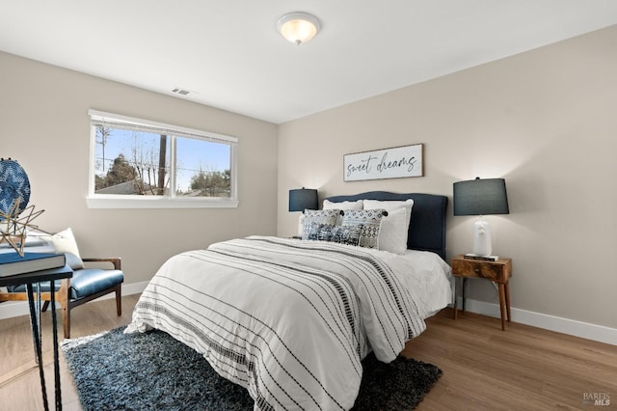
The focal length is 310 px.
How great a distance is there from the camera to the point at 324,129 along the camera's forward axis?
14.8ft

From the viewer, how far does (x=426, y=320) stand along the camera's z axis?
2.92 metres

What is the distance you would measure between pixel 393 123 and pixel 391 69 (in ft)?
2.23

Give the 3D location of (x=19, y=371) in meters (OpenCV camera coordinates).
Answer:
(-1.85, 1.06, 1.96)

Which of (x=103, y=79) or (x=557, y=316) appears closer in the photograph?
(x=557, y=316)

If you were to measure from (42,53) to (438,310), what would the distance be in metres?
4.31

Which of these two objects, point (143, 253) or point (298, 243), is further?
point (143, 253)

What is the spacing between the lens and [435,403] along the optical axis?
1.66 metres

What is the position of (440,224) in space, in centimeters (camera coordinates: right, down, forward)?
(137, 20, 317)

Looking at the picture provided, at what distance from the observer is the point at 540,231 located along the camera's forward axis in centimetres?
272

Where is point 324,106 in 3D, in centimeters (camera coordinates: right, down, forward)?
(23, -141, 437)

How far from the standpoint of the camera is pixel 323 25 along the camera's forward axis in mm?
2447

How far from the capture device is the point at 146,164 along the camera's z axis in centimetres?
386

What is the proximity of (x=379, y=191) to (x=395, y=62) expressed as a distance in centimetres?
146

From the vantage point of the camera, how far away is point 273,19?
238cm

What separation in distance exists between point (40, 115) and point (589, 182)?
199 inches

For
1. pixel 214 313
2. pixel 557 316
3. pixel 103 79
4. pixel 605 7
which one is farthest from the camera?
pixel 103 79

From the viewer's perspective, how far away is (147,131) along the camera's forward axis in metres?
3.80

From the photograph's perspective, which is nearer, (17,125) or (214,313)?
(214,313)

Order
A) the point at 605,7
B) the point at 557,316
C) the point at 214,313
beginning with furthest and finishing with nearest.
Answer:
the point at 557,316 → the point at 605,7 → the point at 214,313

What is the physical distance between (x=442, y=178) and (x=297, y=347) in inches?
103

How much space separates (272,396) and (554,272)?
265 cm

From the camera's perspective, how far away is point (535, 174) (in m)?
2.74
